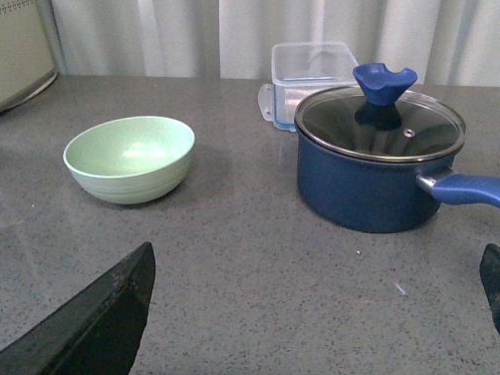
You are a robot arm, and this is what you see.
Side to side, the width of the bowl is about 12 cm.
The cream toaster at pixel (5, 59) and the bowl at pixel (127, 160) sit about 32 cm from each other.
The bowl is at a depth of 48 cm.
